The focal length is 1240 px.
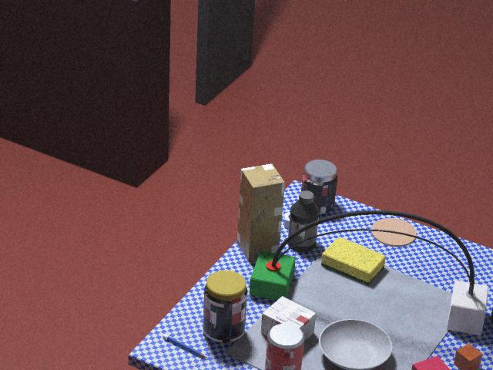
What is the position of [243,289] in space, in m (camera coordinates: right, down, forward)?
(-0.006, 0.194, 2.298)

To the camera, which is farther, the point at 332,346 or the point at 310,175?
the point at 310,175

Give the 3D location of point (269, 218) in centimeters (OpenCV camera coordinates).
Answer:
(4.8, 6.8, 251.5)

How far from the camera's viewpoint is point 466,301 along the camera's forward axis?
93.99 inches

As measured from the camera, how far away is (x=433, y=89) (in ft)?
15.037

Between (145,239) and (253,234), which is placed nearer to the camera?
(253,234)

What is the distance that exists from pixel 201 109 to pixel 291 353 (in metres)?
2.287

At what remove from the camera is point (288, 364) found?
7.199 ft

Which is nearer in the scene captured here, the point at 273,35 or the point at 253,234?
the point at 253,234

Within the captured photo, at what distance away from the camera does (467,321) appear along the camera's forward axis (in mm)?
2391

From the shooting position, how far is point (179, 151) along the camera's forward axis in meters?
4.153

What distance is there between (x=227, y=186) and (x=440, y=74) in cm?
112.5

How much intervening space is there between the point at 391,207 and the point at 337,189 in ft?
0.624

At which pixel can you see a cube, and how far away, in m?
(467,358), 2.303 m

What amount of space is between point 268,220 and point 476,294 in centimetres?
44.1

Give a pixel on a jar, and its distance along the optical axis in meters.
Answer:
(225, 306), 2.293 meters

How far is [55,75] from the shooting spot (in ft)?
12.778

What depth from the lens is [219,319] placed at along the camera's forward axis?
7.587 ft

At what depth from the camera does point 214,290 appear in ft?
7.516
